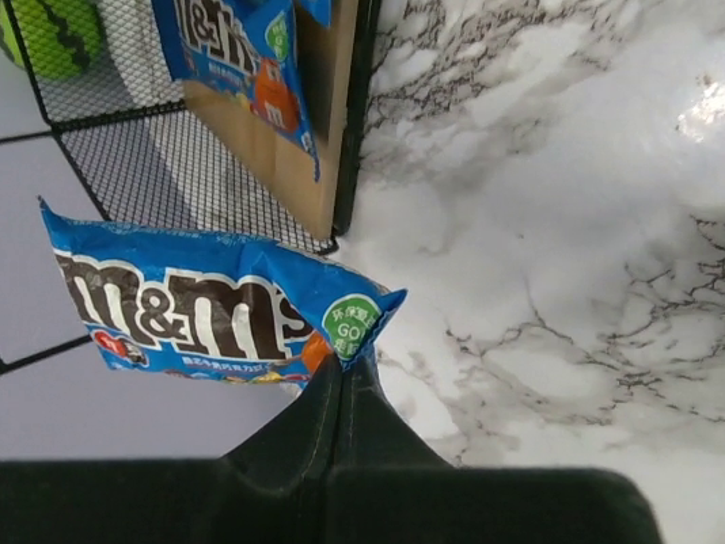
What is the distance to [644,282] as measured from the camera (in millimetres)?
153

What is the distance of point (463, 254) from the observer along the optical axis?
210 millimetres

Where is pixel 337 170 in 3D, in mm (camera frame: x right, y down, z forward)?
(-11, -46, 243)

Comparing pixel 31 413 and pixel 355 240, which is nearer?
pixel 355 240

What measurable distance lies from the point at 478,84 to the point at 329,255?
143 mm

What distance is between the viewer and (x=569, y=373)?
18.8cm

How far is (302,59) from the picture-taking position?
0.730 feet

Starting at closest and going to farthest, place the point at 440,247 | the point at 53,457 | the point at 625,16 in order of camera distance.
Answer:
1. the point at 625,16
2. the point at 440,247
3. the point at 53,457

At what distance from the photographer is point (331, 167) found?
0.789ft

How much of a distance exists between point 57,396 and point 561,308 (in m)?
0.39

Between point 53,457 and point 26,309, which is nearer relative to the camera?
point 53,457

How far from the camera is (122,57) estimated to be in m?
0.46

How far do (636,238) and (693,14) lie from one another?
5.7cm

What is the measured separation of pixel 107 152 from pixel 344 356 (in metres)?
0.43

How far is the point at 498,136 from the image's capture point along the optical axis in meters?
0.18

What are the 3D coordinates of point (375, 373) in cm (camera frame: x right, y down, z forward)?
(0.3, 2.5, 12.7)

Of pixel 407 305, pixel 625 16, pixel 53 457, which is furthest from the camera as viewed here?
pixel 53 457

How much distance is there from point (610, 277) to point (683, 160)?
0.135ft

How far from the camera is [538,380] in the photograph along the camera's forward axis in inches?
7.94

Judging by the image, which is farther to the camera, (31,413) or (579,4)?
(31,413)

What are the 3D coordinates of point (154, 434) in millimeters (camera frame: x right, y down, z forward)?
(-169, 132, 425)

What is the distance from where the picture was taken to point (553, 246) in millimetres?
175

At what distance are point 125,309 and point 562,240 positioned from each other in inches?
5.33
